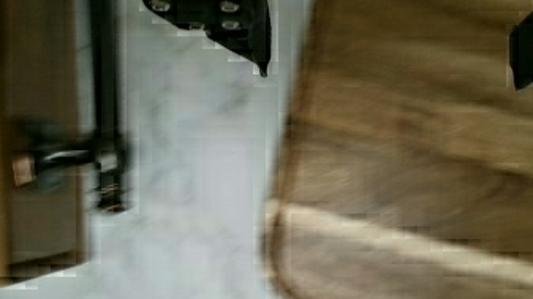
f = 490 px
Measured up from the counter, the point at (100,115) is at 7.9 centimeters.
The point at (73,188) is 2.9 centimeters above the counter.
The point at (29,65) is 8.5 centimeters above the counter.
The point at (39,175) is 9.0 centimeters above the counter.
